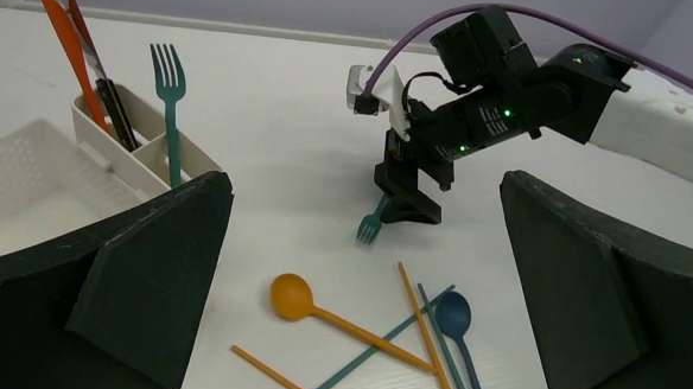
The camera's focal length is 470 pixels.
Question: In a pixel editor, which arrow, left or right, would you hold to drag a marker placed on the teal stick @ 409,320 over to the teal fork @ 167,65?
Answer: Left.

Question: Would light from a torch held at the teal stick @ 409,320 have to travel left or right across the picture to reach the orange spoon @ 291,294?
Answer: Left.

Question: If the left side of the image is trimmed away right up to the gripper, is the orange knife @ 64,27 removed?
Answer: Yes.

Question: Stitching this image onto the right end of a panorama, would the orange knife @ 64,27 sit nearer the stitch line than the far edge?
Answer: Yes.

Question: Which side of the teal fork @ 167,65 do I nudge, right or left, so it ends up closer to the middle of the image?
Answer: Left.

